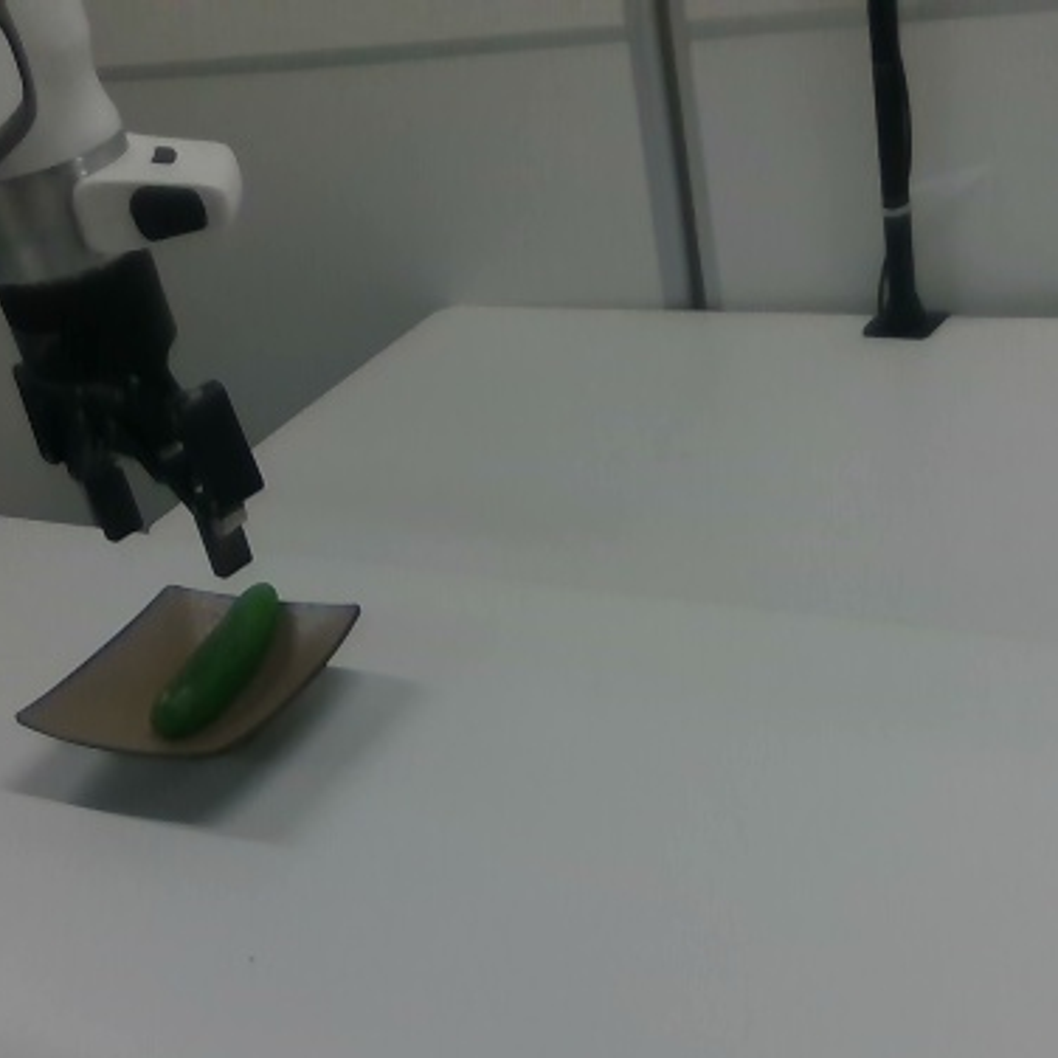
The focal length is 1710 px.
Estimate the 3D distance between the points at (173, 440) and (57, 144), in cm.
15.7
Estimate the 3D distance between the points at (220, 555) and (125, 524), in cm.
9.3
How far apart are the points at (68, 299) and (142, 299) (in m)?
0.04
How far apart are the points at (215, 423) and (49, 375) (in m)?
0.08
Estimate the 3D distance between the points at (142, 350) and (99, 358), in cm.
2.1
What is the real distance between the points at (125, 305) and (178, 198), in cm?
6.0
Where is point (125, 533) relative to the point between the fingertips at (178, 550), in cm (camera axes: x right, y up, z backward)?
-3.4, 1.1, -2.5
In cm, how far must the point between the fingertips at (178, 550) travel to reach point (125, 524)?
4.4
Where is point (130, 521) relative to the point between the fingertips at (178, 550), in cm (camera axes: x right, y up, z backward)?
-3.2, 1.7, -2.6
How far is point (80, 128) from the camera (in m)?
0.75
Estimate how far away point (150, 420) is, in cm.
82.8
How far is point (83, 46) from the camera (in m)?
0.75
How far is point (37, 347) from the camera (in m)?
0.81
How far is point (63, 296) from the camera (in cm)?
78.9
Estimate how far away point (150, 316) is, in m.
0.81
